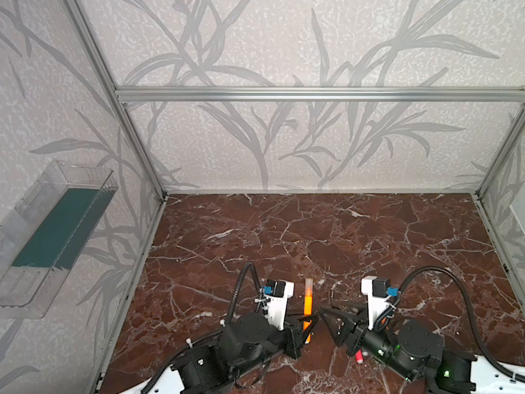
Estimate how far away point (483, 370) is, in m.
0.538
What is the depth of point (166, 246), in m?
1.087
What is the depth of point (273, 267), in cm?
103.5
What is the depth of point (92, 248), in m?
0.907
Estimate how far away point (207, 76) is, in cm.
94.6
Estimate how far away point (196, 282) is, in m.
1.003
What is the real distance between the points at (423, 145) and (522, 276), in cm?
52.3
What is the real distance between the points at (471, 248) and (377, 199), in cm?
34.9
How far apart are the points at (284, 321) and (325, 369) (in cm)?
29.0
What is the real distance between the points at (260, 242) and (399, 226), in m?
0.472
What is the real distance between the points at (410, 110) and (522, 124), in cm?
34.1
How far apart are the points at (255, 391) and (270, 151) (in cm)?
72.7
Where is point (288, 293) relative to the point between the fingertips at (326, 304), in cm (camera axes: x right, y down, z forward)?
-7.5, -2.8, -3.1
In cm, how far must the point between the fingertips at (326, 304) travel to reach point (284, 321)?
9.8
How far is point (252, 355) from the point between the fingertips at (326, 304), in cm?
18.8
